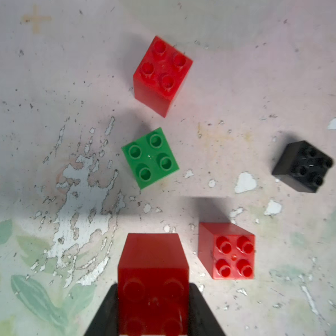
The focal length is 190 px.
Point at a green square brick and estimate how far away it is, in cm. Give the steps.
Pixel: (150, 157)
Edge pixels: (140, 137), (160, 178)
Span in pixels = √((160 − 140)² + (178 − 137)²) = 46 px
Actual span ≈ 3.1 cm
Distance = focal length × actual span / span in pixels = 190 × 3.1 / 46 = 12.8 cm
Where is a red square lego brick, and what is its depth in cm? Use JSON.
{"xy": [152, 272], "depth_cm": 8.3}
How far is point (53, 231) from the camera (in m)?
0.17
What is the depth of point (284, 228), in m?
0.18
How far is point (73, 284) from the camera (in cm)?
17.3
